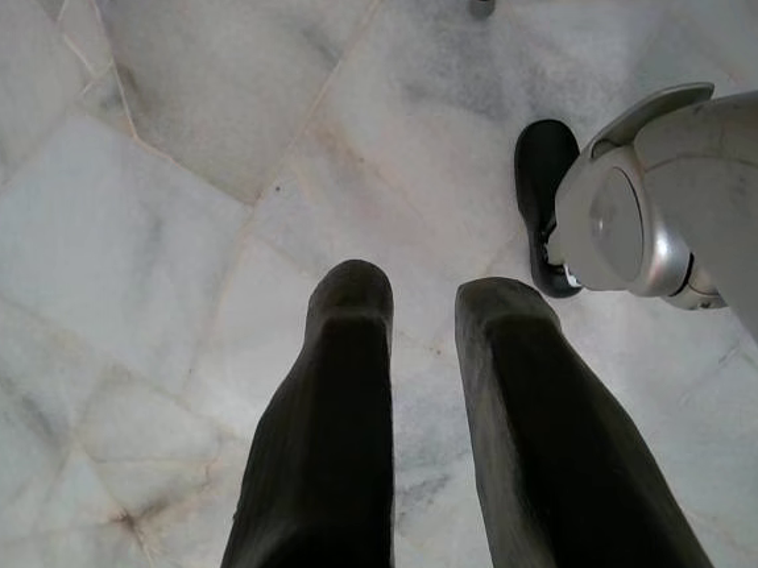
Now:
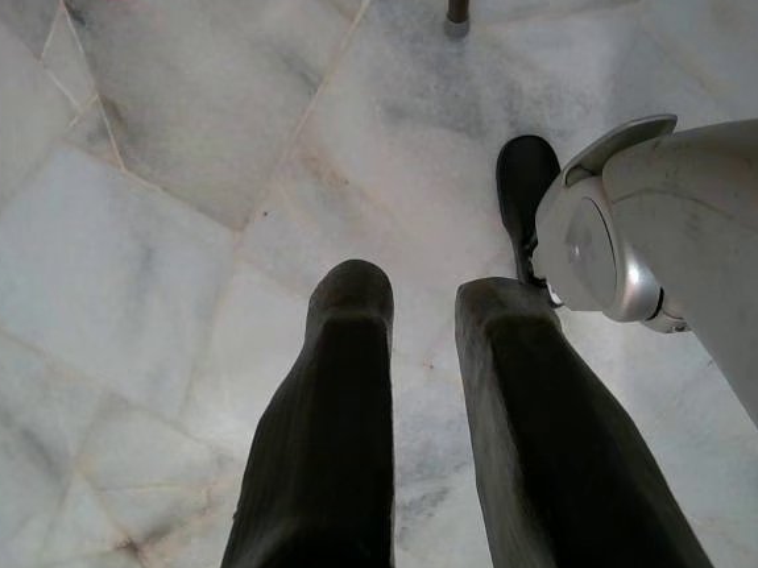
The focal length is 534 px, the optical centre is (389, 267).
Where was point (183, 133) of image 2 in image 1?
[198, 104]
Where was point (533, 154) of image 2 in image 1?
[553, 139]
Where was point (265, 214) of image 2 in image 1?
[278, 189]
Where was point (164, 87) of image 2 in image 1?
[180, 56]
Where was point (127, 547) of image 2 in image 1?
[123, 520]
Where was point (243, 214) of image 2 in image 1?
[255, 188]
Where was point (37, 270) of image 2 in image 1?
[44, 237]
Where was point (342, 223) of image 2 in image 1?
[355, 202]
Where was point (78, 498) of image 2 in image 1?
[76, 469]
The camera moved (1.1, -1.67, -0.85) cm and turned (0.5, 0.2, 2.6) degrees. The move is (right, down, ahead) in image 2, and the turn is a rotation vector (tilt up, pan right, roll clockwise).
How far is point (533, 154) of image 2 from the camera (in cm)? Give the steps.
Match in image 1: (553, 139)
Lens distortion: small
With the camera's turn undone = (553, 139) rotated by (-0.5, -0.2, -2.6) degrees = (545, 137)
Parallax in y = 137 - 154 = -17 px
Pixels from centre = 137 - 267 = -130 px
Depth = (focal length × move down - pixels from centre × move ahead) / parallax = (534 × (-1.67) - (-130) × (-0.85)) / (-17) = (-891.78 - 110.5) / (-17) = -1002.28 / (-17) = 59.0 cm
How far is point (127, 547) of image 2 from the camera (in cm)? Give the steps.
Match in image 1: (123, 520)
Lens distortion: small
With the camera's turn undone = (123, 520) rotated by (-0.5, -0.2, -2.6) degrees = (131, 538)
Parallax in y = 538 - 547 = -9 px, too small to triangulate
Depth ≈ 77.3 cm
